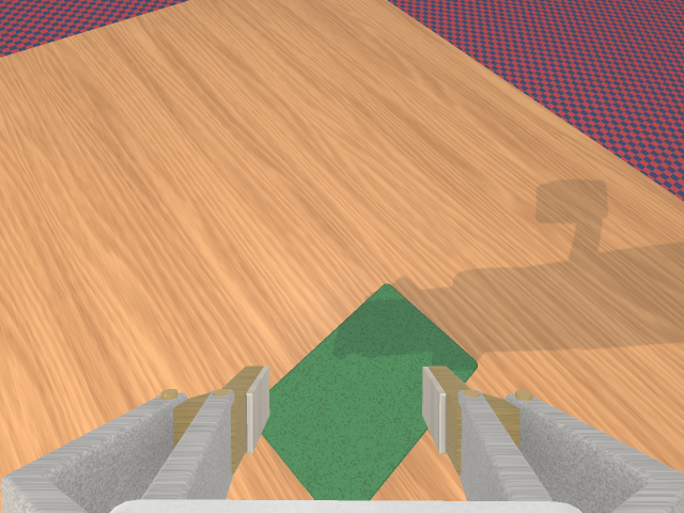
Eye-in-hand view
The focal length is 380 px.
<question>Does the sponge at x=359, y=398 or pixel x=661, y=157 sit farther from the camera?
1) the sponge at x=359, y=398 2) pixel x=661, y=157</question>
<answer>2)</answer>
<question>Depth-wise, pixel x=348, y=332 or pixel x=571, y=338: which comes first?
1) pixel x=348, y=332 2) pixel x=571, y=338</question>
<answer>1)</answer>
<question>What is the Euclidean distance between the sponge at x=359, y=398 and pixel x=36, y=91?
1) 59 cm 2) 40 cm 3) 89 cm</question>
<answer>2)</answer>
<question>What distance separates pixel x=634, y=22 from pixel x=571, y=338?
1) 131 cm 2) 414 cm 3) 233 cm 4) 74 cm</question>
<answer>3)</answer>
